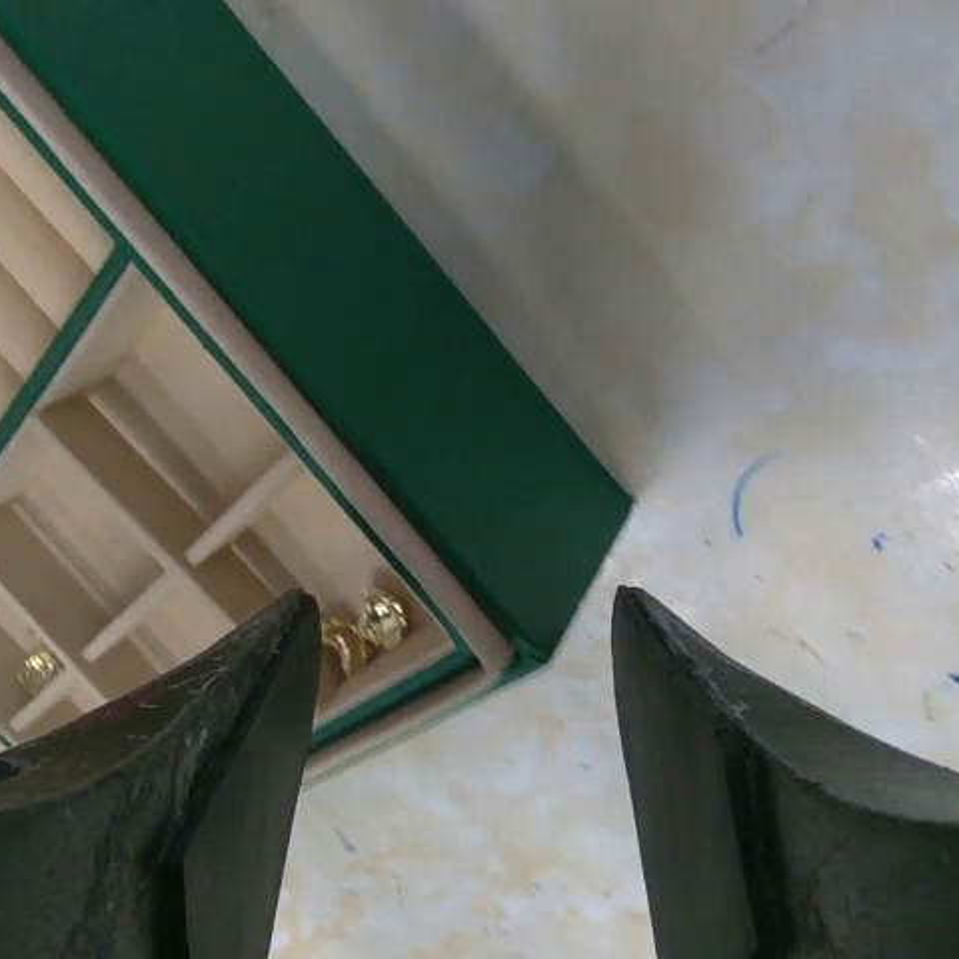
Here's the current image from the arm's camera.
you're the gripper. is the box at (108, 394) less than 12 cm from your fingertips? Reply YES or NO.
YES

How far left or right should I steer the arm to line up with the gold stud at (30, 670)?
11.6 cm to the left

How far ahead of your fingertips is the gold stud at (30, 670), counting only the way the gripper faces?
roughly 2.8 cm

